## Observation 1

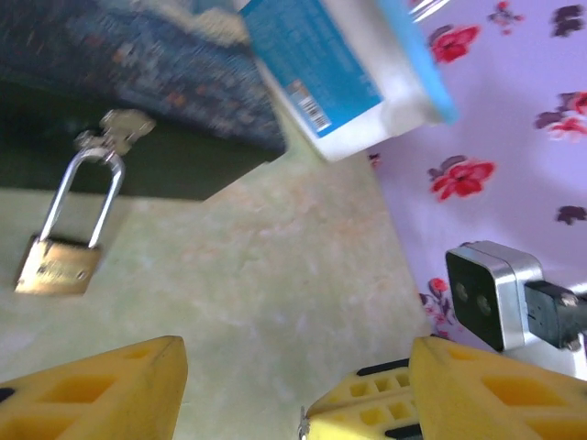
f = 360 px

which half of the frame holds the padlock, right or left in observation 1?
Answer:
left
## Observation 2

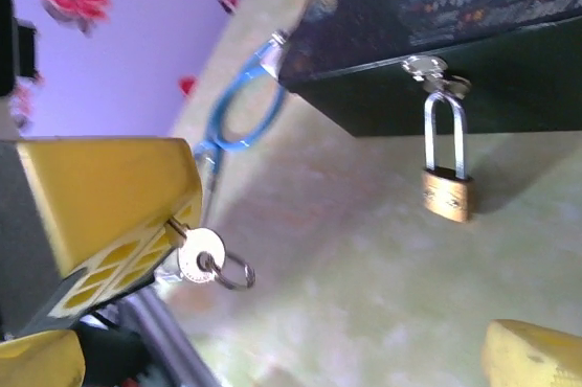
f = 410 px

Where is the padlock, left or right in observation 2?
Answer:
right
